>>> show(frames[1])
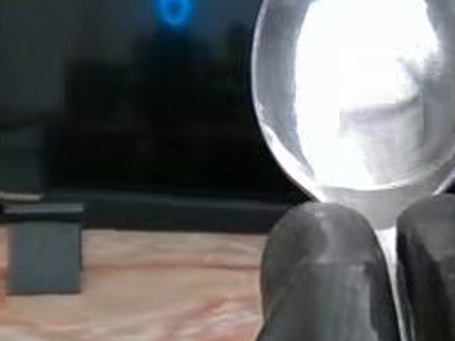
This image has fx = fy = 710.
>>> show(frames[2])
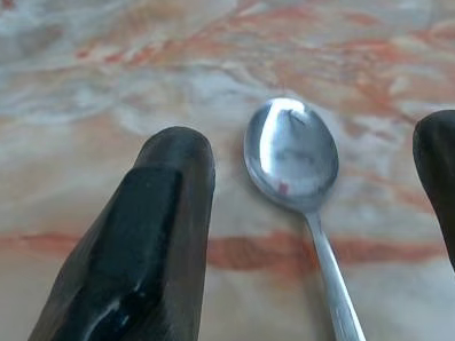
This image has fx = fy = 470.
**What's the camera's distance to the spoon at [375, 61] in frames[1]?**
Roughly 11.9 centimeters

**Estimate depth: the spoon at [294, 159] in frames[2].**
Roughly 19.4 centimeters

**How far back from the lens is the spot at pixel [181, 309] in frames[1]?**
Roughly 62.7 centimeters

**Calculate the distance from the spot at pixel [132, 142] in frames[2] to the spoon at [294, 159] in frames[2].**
Roughly 8.8 centimeters

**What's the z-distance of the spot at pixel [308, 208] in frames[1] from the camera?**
Roughly 9.6 centimeters

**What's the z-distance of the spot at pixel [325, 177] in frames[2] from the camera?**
Roughly 19.0 centimeters

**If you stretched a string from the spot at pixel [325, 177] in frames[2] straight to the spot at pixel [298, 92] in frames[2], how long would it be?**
Roughly 8.0 centimeters

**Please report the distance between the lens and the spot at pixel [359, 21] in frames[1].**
Roughly 12.1 centimeters

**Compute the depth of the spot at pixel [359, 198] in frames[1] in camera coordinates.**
Roughly 11.7 centimeters

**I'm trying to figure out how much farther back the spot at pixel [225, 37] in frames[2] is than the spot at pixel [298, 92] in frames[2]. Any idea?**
Roughly 6.4 centimeters

